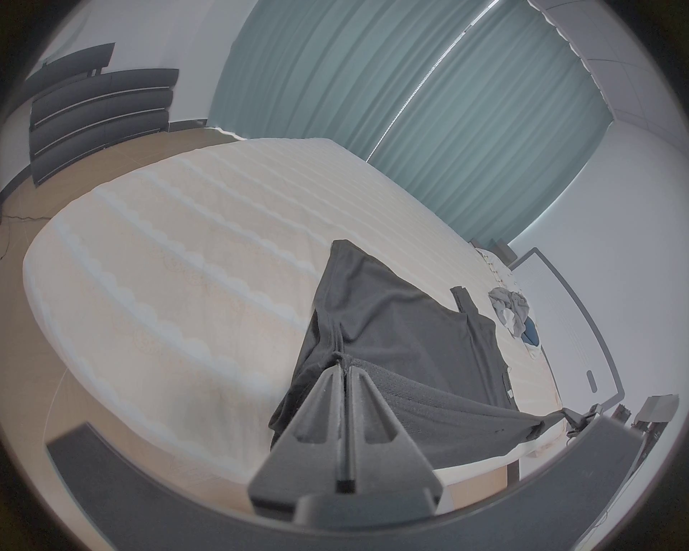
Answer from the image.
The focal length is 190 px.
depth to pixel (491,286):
0.88 m.
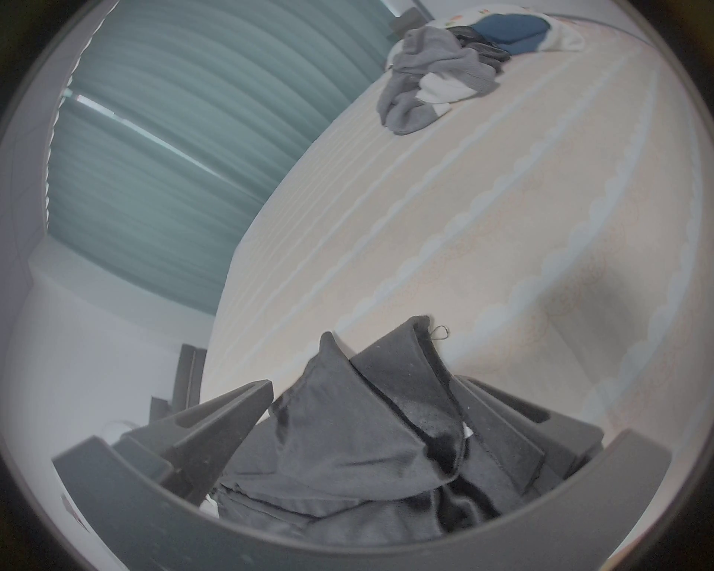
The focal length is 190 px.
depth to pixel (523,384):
0.08 m.
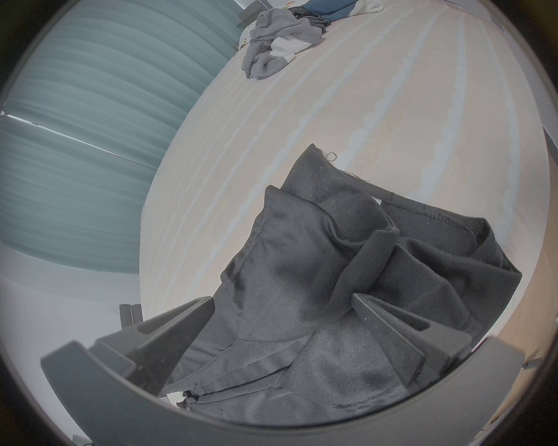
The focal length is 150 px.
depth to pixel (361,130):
0.13 m.
